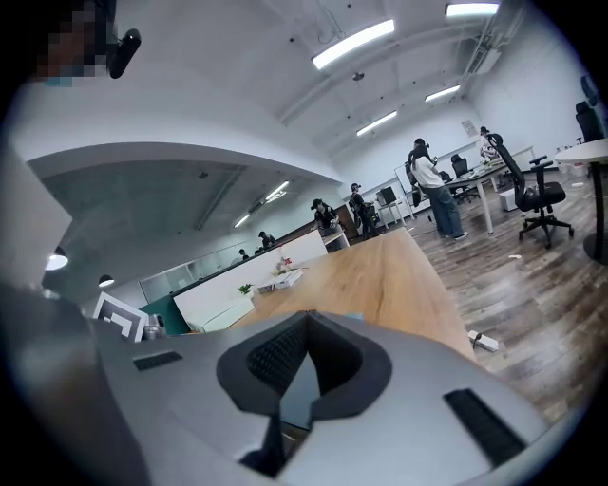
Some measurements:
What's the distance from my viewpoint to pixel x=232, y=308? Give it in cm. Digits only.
52.5

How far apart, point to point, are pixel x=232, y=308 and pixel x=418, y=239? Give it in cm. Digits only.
301.4

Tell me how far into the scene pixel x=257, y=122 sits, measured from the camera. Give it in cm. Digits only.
188.2

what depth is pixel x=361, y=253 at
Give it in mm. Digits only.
712

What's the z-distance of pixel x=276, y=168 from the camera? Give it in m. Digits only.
2.156

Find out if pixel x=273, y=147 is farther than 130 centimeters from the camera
Yes.

